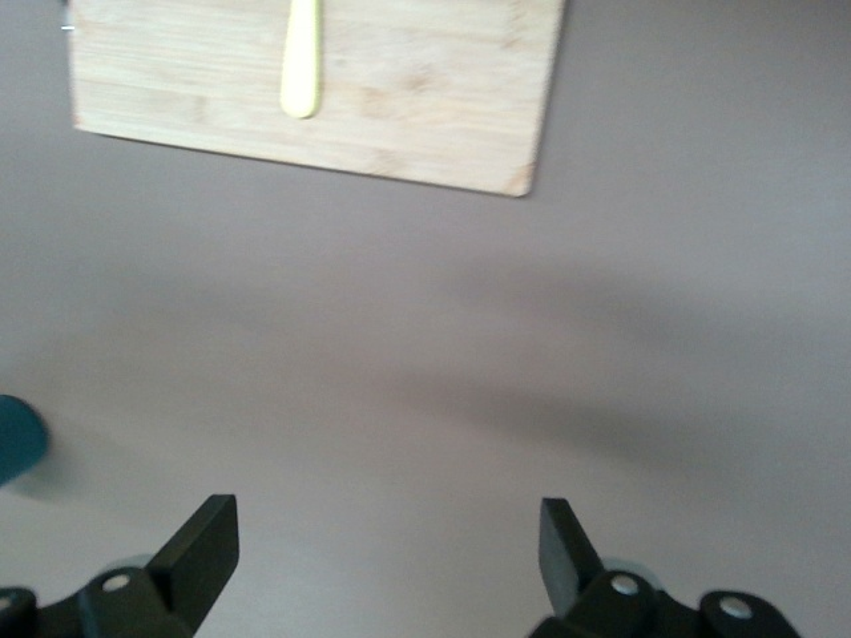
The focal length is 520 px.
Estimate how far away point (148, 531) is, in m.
0.482
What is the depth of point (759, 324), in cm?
35.8
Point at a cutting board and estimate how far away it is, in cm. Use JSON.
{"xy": [435, 85], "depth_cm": 33.2}
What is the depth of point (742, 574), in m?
0.411
